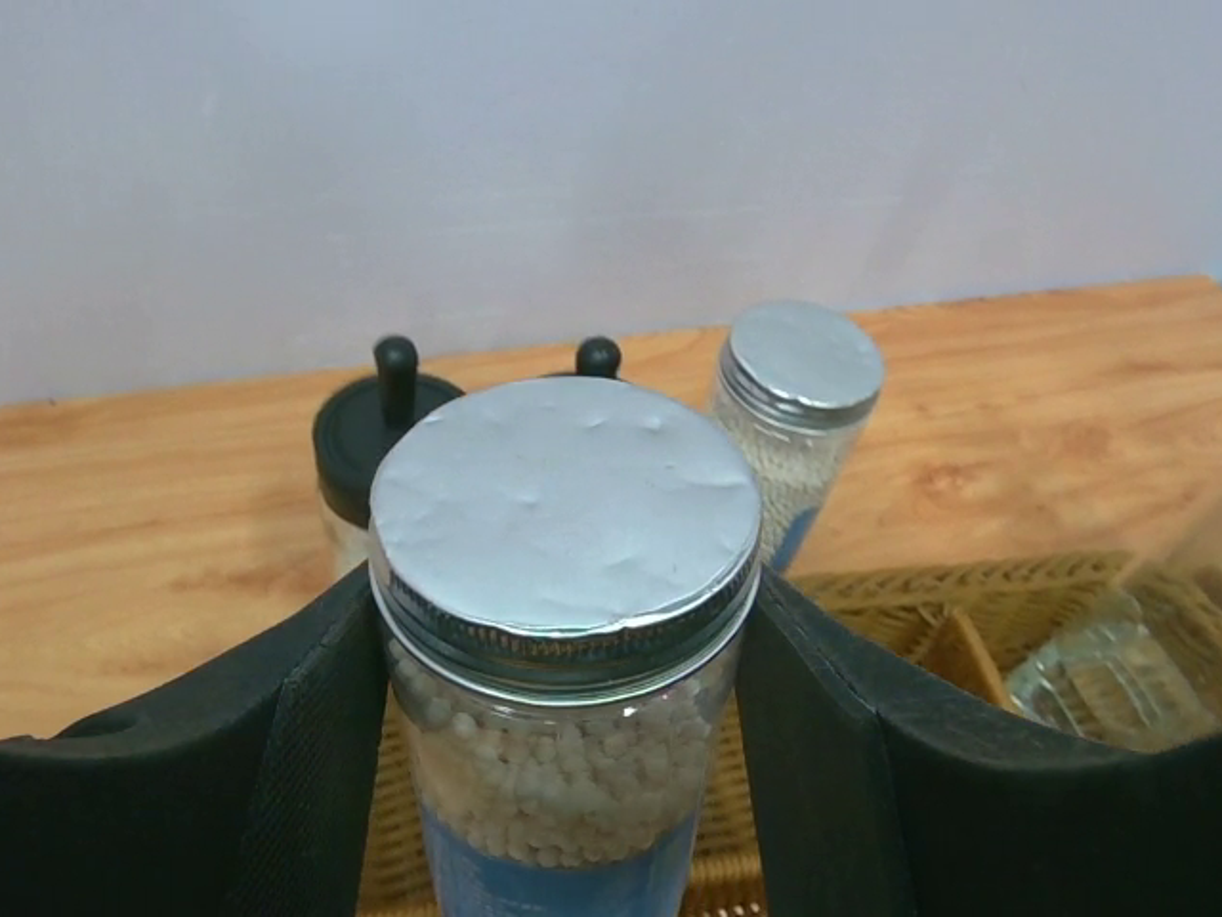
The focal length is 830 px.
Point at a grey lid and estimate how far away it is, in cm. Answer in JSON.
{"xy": [802, 363], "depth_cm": 28.9}
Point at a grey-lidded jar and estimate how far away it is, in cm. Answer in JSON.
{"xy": [566, 497], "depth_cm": 11.7}
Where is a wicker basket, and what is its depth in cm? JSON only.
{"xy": [959, 619], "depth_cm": 33.8}
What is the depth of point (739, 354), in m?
0.289
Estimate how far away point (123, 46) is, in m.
0.320
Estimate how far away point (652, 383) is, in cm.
49.4
